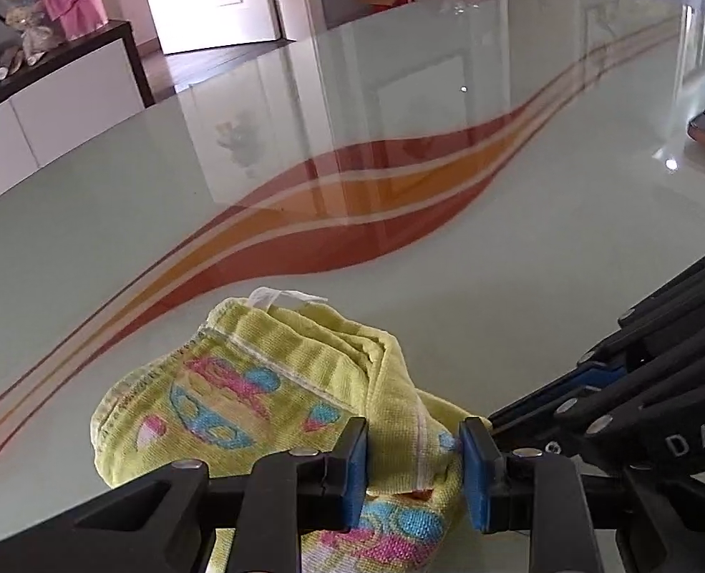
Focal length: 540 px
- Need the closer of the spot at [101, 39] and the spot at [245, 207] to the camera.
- The spot at [245, 207]
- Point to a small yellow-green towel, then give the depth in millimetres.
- [268, 389], 168mm
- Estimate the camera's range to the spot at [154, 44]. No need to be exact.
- 2428mm
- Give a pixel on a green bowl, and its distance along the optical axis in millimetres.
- The camera can't see the green bowl from here.
